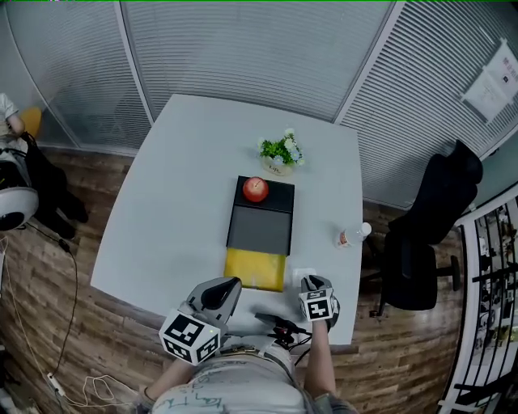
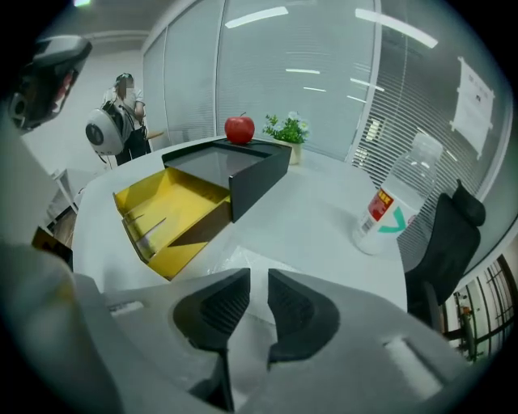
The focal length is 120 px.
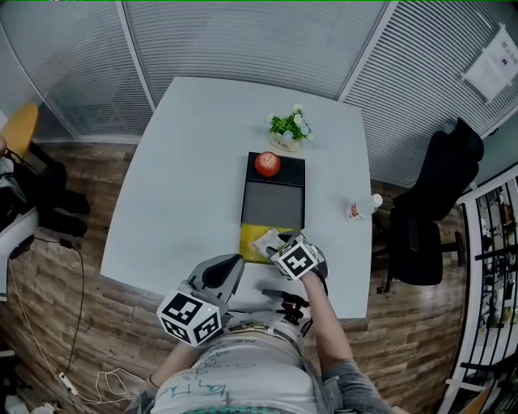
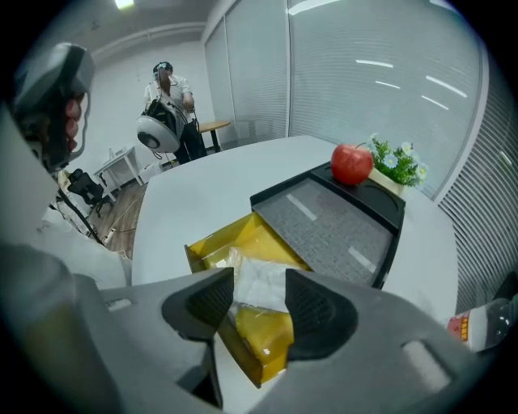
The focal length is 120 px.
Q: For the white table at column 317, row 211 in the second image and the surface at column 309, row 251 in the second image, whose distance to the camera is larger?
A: The white table at column 317, row 211 in the second image, by depth.
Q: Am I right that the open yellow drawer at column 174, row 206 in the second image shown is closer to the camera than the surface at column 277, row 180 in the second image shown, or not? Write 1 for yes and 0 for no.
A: 1
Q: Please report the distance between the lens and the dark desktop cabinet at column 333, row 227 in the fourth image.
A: Estimated at 0.161 metres.
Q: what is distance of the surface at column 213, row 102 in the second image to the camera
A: Roughly 0.839 metres.
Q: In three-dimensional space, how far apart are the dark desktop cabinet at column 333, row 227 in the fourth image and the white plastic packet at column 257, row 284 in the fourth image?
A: About 0.139 metres.
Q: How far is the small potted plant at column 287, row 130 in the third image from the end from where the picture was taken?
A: It's roughly 0.361 metres from the lens.
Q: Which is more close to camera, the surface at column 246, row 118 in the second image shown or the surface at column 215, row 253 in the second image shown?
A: That's the surface at column 215, row 253 in the second image shown.
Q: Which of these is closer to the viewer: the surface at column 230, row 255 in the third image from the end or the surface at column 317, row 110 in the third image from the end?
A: The surface at column 230, row 255 in the third image from the end is closer.
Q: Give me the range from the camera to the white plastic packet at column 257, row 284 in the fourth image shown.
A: Depth: 0.162 metres.
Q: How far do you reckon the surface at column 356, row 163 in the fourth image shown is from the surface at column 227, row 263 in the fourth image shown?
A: ~0.276 metres
